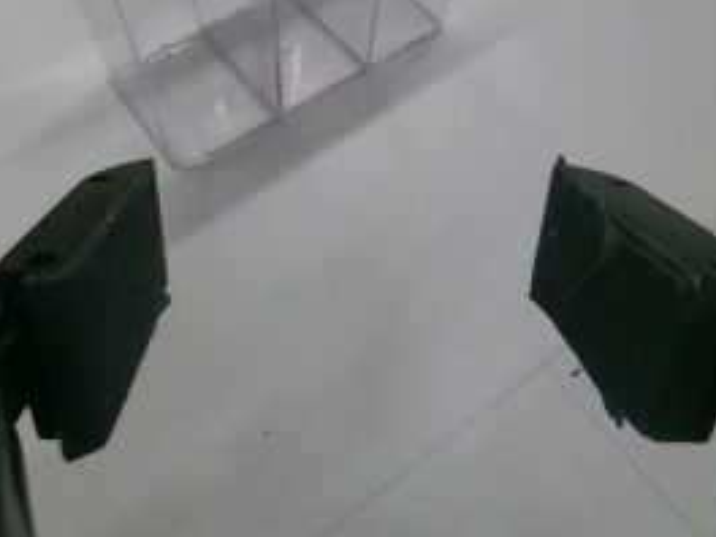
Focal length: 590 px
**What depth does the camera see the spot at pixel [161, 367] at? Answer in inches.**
Roughly 6.7 in from the viewpoint.

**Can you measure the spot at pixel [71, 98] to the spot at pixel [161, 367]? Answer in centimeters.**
I get 11.4 cm.

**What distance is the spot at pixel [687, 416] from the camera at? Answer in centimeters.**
Estimated at 8.7 cm.

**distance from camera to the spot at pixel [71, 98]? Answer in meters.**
It's 0.212 m away.

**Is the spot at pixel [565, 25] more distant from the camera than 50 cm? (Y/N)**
N.

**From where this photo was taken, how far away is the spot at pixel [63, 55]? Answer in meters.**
It's about 0.222 m away.

